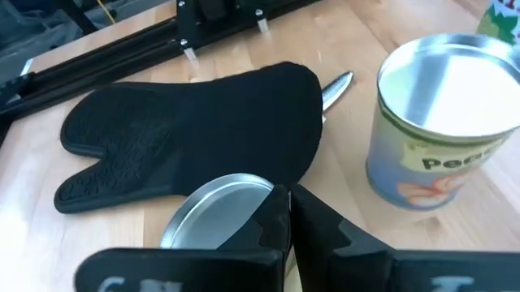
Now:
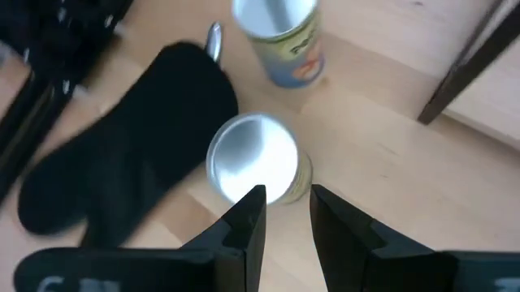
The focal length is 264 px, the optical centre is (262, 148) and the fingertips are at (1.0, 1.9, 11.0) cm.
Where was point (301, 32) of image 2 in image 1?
[458, 148]
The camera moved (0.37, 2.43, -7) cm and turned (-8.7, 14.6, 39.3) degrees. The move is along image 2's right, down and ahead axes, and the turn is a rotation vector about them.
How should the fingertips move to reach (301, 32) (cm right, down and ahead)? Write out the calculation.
Same point in image 1: (458, 148)
Lens distortion: small
Without the rotation = (458, 148) rotated by (8.7, -14.6, -39.3) degrees = (328, 20)
Shift in x = 328 - 301 = 27 px
Pixels from centre = 328 - 262 = 66 px
Depth = (focal length · move right - pixels from centre · move ahead) / shift = (264 · 0.37 - 66 · (-7)) / 27 = (97.68 - (-462)) / 27 = 559.68 / 27 = 20.7 cm
Right of the camera = (x - centre x) · depth / focal length = (301 - 262) · 20.7 / 264 = 3.1 cm
Down from the camera = (y - centre y) · depth / focal length = (32 - 148) · 20.7 / 264 = -9.1 cm
From the fingertips = (right, down, depth) - fingertips = (3.1, -9.1, 20.7) - (1.0, 1.9, 11.0) = (2.1, -11.0, 9.7) cm
Is that point where the fingertips would close? no
